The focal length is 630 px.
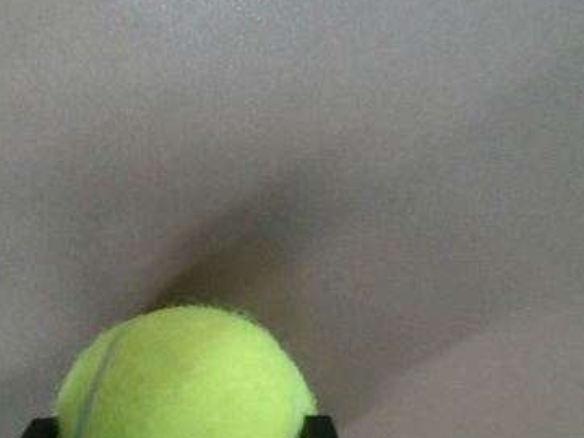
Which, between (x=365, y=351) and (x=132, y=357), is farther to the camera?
(x=365, y=351)

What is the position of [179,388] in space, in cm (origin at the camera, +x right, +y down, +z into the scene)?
(-2.5, 3.7, 13.6)

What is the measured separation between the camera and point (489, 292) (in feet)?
0.630

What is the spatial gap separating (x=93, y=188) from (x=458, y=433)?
0.444 feet

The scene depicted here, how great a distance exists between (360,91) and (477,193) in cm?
4.5

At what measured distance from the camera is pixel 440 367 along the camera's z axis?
0.645 ft

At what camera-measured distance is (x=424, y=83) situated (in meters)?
0.173

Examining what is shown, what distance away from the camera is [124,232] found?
0.173 metres

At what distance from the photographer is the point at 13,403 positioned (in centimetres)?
18.1

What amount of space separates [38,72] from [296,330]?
0.102 metres

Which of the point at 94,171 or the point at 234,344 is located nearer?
the point at 234,344

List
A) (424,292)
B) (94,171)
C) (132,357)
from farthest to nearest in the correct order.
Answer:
(424,292) > (94,171) > (132,357)

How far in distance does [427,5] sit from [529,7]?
27mm

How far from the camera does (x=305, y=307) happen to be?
18.6cm

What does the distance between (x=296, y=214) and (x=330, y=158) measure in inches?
0.72

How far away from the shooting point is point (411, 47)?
170 mm

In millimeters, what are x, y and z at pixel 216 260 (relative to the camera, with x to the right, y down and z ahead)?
(-22, 12, 178)

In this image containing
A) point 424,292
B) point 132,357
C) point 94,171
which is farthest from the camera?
point 424,292

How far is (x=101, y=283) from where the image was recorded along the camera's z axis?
175mm

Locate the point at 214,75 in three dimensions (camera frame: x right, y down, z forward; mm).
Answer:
(-21, -38, 165)

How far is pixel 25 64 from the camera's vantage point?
0.157 m
